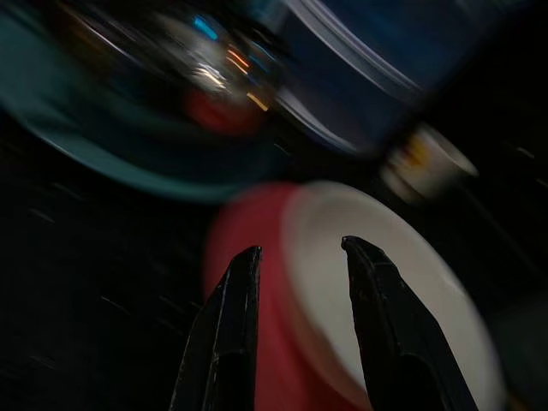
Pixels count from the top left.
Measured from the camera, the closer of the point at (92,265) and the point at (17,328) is the point at (17,328).
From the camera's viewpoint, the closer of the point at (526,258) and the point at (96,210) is the point at (96,210).
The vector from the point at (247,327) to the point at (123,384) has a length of one hundred twenty-two millimetres.
